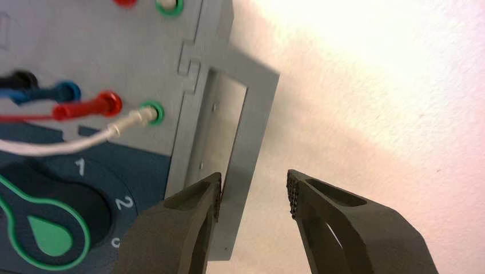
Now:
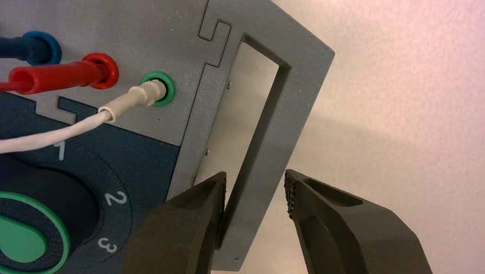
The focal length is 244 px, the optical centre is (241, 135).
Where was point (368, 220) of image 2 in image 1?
on the gripper
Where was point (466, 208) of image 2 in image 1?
out of view
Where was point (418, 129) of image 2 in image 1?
out of view
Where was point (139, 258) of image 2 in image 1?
on the gripper
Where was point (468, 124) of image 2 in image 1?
out of view
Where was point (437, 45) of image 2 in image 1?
hidden
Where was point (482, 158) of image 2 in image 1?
out of view
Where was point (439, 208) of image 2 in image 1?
out of view
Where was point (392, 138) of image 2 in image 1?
out of view
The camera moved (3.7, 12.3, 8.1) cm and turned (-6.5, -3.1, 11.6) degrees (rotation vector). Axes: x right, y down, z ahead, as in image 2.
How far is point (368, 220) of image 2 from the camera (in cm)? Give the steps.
Same point in image 1: it moves with the camera, so can't triangulate
Estimated depth: about 7.7 cm
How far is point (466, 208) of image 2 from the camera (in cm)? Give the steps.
Same point in image 1: out of view, so can't triangulate
Estimated depth: about 21.9 cm
